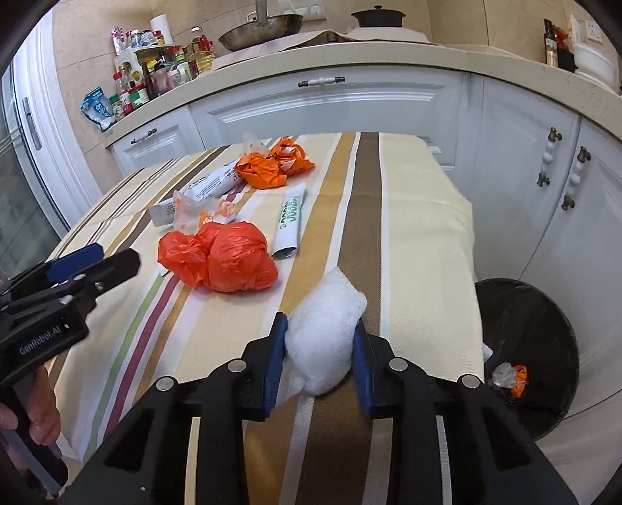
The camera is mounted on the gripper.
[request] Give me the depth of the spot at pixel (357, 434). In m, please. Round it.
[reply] about 0.09 m
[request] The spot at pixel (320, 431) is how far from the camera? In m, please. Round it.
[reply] about 0.09 m
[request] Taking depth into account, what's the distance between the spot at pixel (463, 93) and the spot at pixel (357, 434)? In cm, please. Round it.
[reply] about 77 cm
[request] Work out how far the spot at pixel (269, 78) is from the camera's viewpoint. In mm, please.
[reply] about 512 mm
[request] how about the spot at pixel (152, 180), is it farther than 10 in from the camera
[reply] yes
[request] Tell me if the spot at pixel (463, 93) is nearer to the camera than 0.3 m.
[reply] no
